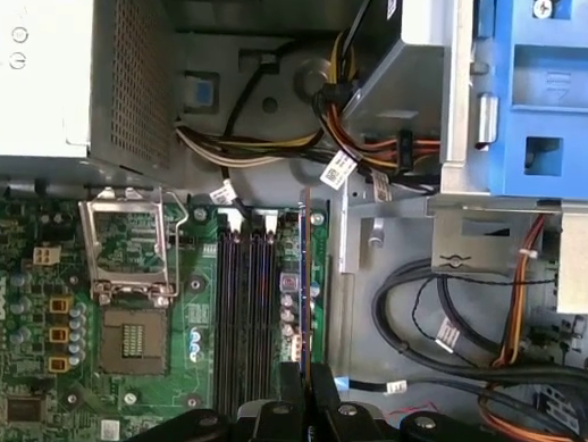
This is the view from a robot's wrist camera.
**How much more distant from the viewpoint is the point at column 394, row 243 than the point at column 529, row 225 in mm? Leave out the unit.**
53

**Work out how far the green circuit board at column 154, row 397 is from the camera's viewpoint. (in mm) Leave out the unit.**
273

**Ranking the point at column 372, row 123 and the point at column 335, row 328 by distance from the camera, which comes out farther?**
point at column 335, row 328

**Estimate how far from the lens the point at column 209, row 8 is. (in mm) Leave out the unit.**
251

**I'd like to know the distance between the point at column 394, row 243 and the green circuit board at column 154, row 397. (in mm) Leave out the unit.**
182

